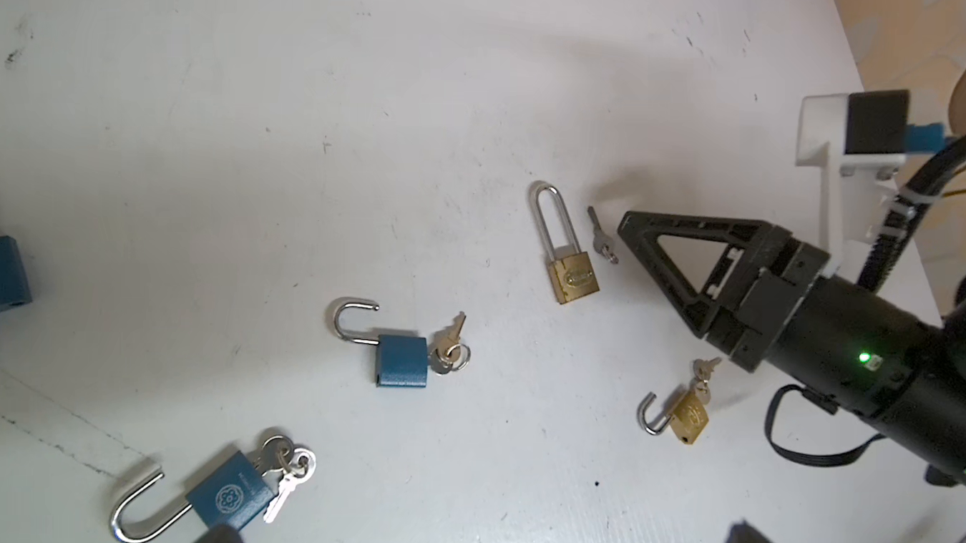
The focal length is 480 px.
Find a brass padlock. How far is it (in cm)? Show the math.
Location: (570, 270)
Opposite edges: (540, 181), (579, 297)
Span in the image = √((579 − 540)² + (297 − 181)²) = 122 px
Actual span ≈ 7.7 cm
Depth = focal length × actual span ÷ span in the image = 480 × 7.7 ÷ 122 = 30.3 cm
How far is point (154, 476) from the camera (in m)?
0.191
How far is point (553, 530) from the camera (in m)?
0.270
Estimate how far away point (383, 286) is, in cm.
25.5
